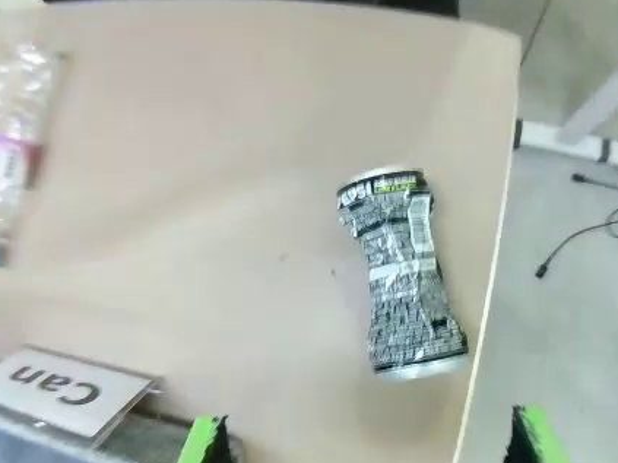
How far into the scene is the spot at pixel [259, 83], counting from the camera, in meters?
0.35 meters or so.

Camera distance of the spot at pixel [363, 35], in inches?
The spot at pixel [363, 35] sits about 13 inches away.

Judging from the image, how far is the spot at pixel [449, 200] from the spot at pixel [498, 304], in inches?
About 36 inches apart.

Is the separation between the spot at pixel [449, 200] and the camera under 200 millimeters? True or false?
False.

